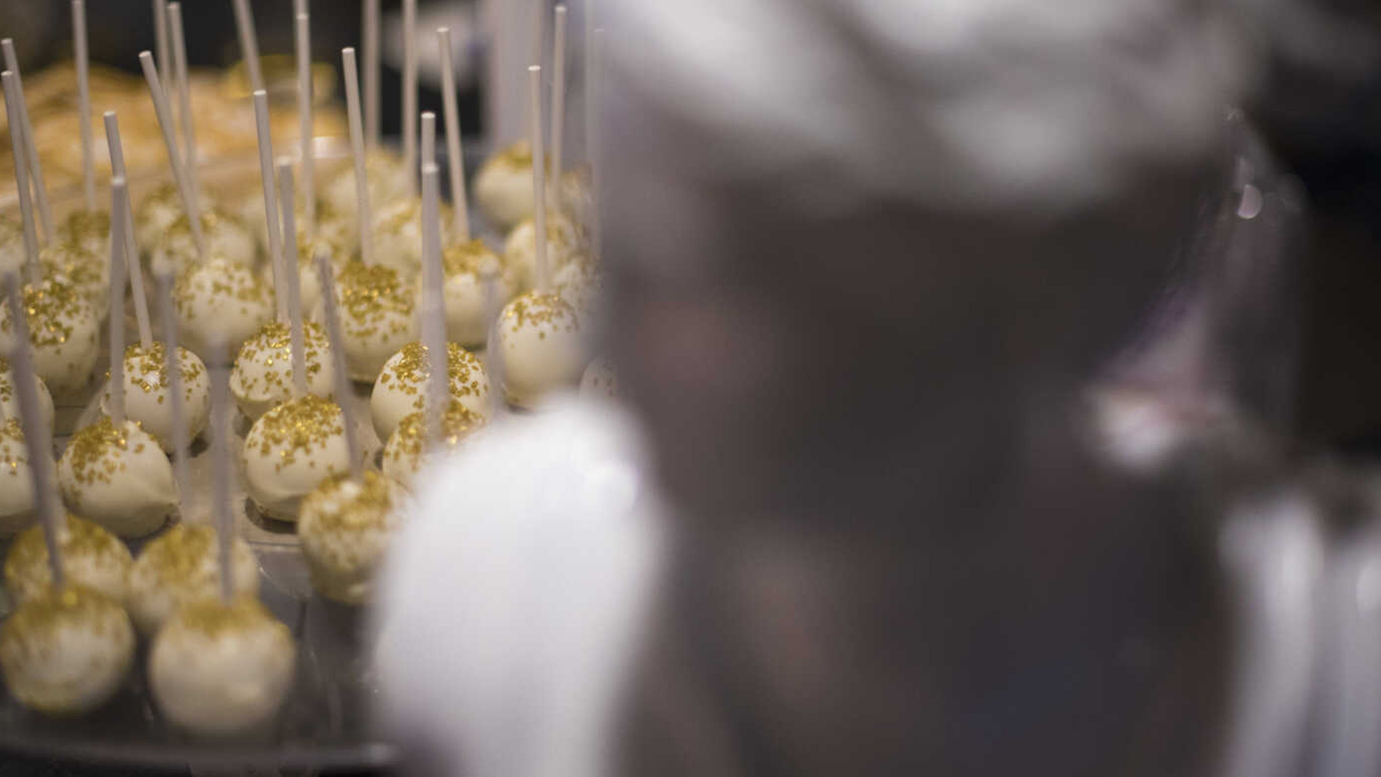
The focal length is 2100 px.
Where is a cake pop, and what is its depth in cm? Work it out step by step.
Location: (52, 606)
Endpoints: (19, 326), (76, 711)
Size in pixels = √((76 - 19)² + (711 - 326)²) = 389 px
Physical size ≈ 11.8 cm
Distance = focal length · physical size / size in pixels = 2100 · 11.8 / 389 = 63.7 cm
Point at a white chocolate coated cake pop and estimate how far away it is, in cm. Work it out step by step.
Location: (222, 667)
Endpoints: (153, 693), (291, 638)
Size in pixels = √((291 - 153)² + (693 - 638)²) = 149 px
Physical size ≈ 4.5 cm
Distance = focal length · physical size / size in pixels = 2100 · 4.5 / 149 = 63.4 cm
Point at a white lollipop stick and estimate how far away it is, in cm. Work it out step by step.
Location: (34, 435)
Endpoints: (9, 273), (60, 584)
Size in pixels = √((60 - 9)² + (584 - 273)²) = 315 px
Physical size ≈ 9.0 cm
Distance = focal length · physical size / size in pixels = 2100 · 9.0 / 315 = 60.0 cm
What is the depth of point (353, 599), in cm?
68.7
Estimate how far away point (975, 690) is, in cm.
49.7
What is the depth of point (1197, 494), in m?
0.504
